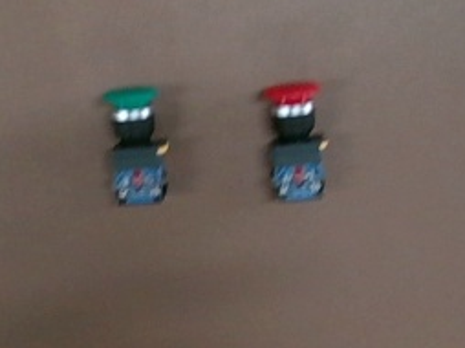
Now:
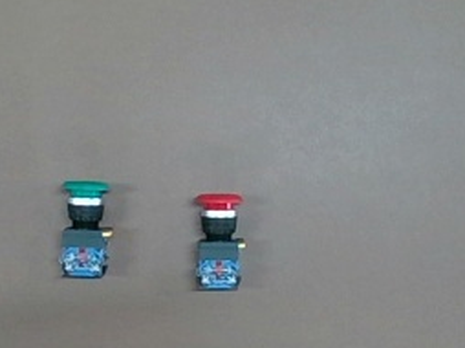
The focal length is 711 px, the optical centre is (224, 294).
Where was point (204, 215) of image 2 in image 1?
[275, 113]
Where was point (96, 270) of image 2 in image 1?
[155, 193]
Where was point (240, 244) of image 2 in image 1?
[322, 143]
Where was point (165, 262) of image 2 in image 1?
[233, 172]
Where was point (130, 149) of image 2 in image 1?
[177, 40]
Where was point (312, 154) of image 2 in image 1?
[399, 19]
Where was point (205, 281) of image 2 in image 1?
[284, 192]
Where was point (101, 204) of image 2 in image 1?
[151, 114]
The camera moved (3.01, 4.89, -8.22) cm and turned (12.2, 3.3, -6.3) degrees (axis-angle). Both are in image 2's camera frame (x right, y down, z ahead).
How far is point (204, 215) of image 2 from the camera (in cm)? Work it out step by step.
Match in image 1: (275, 113)
Lens distortion: small
Without the rotation = (275, 113) rotated by (-12.2, -3.3, 6.3) degrees = (244, 272)
Shift in y = 272 − 215 = 57 px
Pixels from centre = 272 − 294 = -22 px
Depth = (focal length × move down − pixels from centre × move ahead) / shift = (711 × 4.89 − (-22) × (-8.22)) / 57 = (3476.79 − 180.84) / 57 = 3295.95 / 57 = 57.8 cm
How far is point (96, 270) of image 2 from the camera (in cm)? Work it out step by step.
Match in image 1: (155, 193)
Lens distortion: small
Without the rotation = (155, 193) rotated by (-12.2, -3.3, 6.3) degrees = (117, 336)
Shift in y = 336 − 270 = 66 px
Pixels from centre = 336 − 294 = 42 px
Depth = (focal length × move down − pixels from centre × move ahead) / shift = (711 × 4.89 − 42 × (-8.22)) / 66 = (3476.79 − (-345.24)) / 66 = 3822.03 / 66 = 57.9 cm
